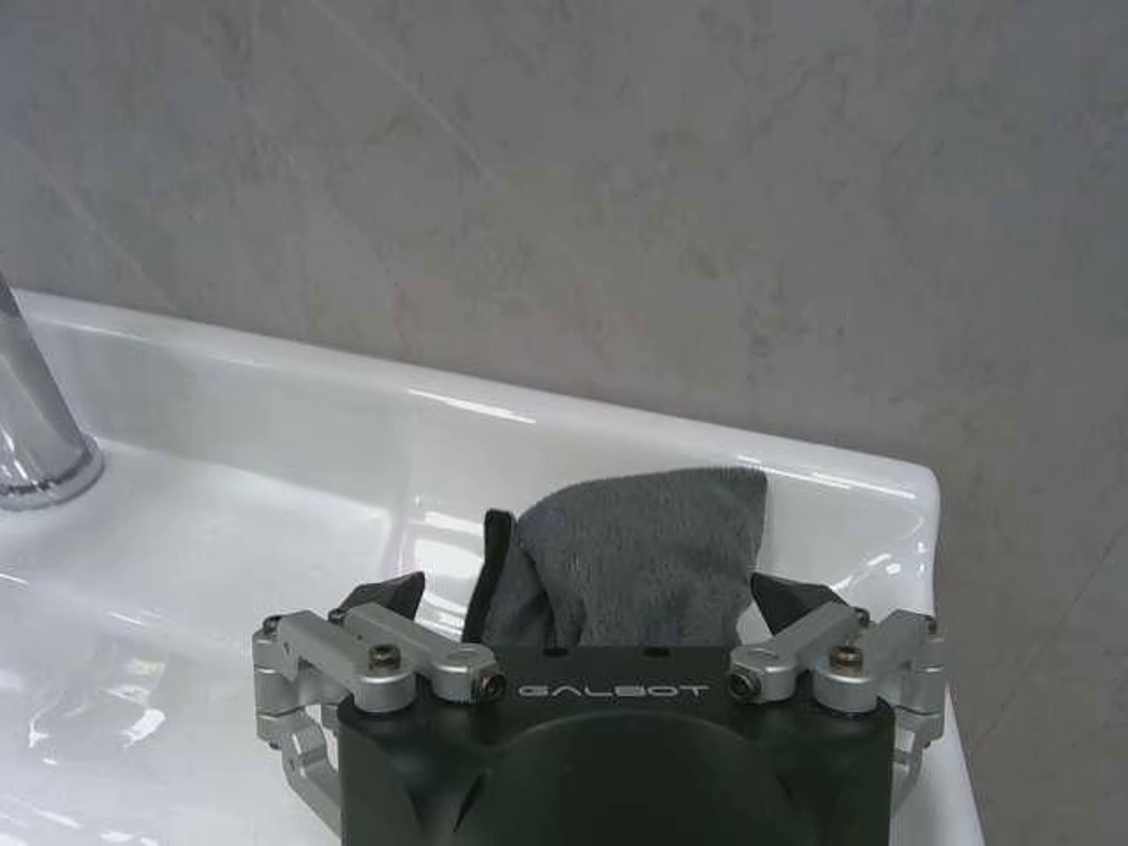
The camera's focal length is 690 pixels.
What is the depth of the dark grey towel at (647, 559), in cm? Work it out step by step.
Actual size ≈ 9.8 cm
Edge pixels: (490, 559), (756, 559)
Size in the image = 756 - 490 = 266 px
Depth = focal length × actual size / size in the image = 690 × 9.8 / 266 = 25.4 cm
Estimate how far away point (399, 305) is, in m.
0.30
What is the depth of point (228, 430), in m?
0.33
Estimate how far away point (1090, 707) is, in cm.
31.0
